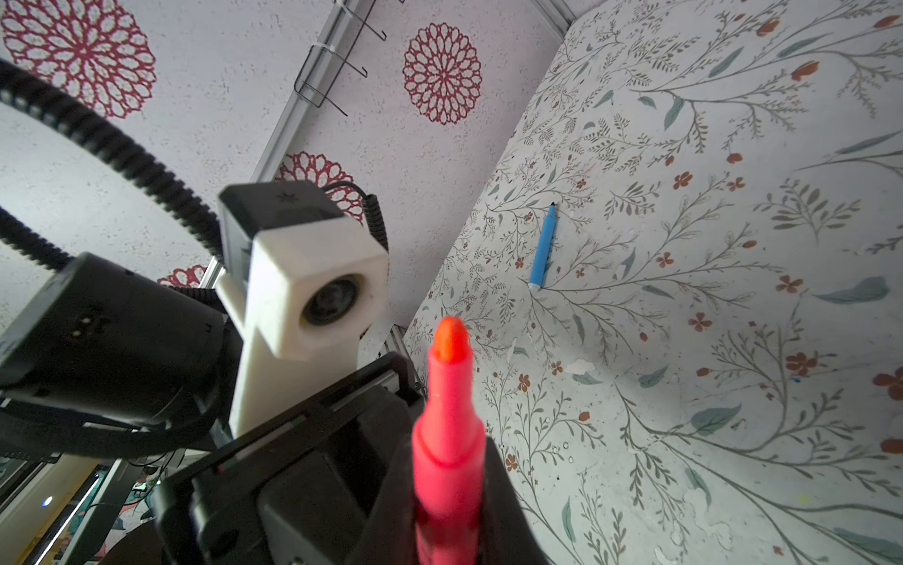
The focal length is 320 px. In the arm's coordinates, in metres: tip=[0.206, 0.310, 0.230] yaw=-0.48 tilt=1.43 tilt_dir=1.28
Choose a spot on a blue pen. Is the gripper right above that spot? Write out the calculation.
Blue pen: at (537, 275)
Going straight down, the gripper lands at: (745, 550)
Gap right in the image ≈ -0.057 m
Gap up in the image ≈ 0.263 m
Image right, in the arm's axes = (cos(yaw), sin(yaw)) = (cos(-0.48), sin(-0.48)) = (0.887, -0.462)
Image up, in the arm's axes = (-sin(yaw), cos(yaw)) = (0.462, 0.887)
Move = gap right * image right + gap up * image up = -0.057 * (0.887, -0.462) + 0.263 * (0.462, 0.887) = (0.071, 0.260) m
Goal = tip + move = (0.206, 0.310) + (0.071, 0.260) = (0.277, 0.570) m
Length of the move = sqrt(0.071^2 + 0.260^2) = 0.270 m
Lined up (within 0.02 m)? 0.270 >= 0.02, so no
